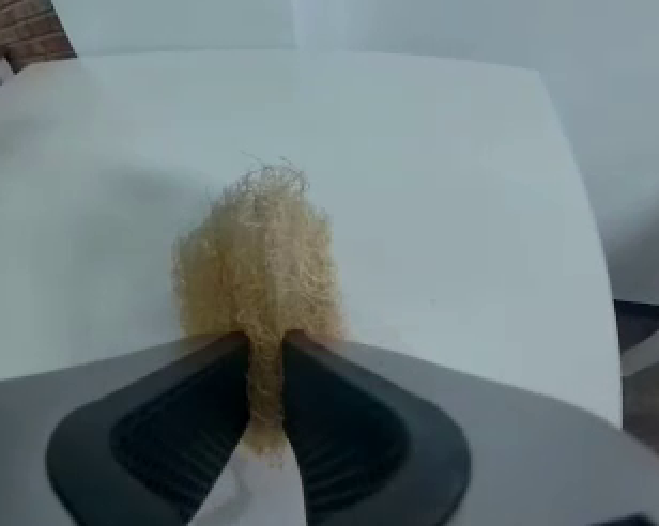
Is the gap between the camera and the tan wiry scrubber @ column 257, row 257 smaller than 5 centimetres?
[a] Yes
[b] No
b
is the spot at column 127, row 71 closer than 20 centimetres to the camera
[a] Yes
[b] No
b
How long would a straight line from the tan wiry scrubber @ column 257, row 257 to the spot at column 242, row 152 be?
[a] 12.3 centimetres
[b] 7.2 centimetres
a
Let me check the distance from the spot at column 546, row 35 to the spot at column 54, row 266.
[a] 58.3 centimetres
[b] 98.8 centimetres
a
